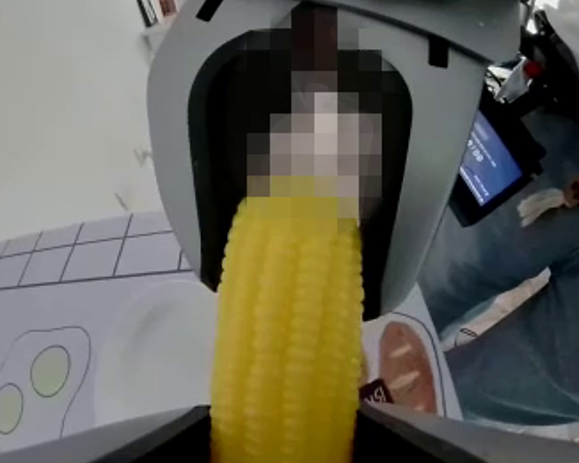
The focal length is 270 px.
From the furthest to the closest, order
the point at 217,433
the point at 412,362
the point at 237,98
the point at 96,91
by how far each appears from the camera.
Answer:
1. the point at 96,91
2. the point at 412,362
3. the point at 237,98
4. the point at 217,433

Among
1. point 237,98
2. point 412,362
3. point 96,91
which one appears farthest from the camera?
point 96,91

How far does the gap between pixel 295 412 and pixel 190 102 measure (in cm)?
10.0

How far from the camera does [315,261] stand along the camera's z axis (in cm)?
8.3

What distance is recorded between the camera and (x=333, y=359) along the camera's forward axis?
0.071 m

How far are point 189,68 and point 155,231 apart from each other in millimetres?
206

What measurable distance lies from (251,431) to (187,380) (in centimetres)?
12.0

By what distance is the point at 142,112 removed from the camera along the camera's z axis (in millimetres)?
1011

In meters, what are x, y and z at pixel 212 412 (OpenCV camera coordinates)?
(-0.024, 0.056, 0.070)

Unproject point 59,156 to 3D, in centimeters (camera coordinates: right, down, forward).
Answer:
(-53.1, -19.7, 51.1)

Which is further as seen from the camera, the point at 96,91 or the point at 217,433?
the point at 96,91

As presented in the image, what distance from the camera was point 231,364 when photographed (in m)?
0.071

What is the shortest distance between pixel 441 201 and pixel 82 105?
88.1 centimetres

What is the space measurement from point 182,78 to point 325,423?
0.115m

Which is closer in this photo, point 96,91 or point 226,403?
point 226,403

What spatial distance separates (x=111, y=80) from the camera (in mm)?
764

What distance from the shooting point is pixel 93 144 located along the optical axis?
656 mm

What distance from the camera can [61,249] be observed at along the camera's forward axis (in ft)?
0.784

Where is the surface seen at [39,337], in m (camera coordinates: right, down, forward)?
(-0.223, 0.086, 0.171)

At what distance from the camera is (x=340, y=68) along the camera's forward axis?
0.077 m

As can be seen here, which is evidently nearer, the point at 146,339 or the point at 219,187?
the point at 219,187

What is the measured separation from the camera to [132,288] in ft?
0.679
